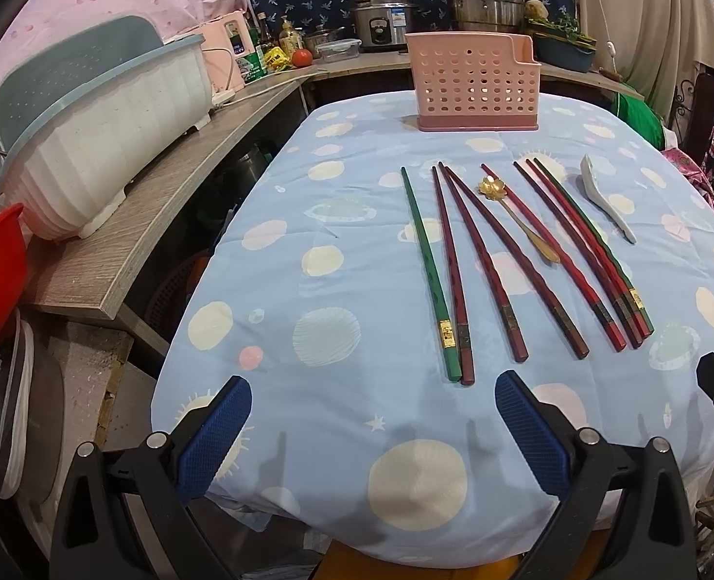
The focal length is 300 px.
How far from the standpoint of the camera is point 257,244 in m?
0.28

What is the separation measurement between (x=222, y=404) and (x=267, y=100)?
1.761 ft

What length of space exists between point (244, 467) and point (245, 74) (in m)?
0.92

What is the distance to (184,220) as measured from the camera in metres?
0.66

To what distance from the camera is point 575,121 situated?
13.88 inches

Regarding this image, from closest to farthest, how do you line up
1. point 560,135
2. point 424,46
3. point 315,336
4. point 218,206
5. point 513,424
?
point 513,424
point 315,336
point 424,46
point 560,135
point 218,206

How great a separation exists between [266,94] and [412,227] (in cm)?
47.1

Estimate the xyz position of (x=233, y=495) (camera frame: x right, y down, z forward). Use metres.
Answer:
(-0.078, 0.127, 0.142)

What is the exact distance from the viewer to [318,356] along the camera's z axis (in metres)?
0.19

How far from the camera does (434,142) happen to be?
1.140 ft

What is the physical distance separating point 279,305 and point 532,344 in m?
0.18

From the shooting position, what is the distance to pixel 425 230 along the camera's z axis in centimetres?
24.6

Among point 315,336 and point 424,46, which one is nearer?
point 315,336

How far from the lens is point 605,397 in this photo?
128 millimetres

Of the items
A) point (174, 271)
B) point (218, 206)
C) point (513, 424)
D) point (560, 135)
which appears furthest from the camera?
point (218, 206)

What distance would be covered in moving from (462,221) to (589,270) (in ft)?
0.39

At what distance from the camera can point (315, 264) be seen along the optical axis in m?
0.25

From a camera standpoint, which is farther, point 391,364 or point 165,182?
point 165,182

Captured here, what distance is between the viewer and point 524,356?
0.518ft

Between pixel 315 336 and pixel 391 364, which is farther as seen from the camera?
pixel 315 336

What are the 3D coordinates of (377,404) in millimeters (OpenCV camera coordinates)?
(11, 67, 165)

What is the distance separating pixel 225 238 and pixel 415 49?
1.091 feet

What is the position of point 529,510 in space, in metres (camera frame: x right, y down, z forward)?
(0.089, 0.118, 0.106)
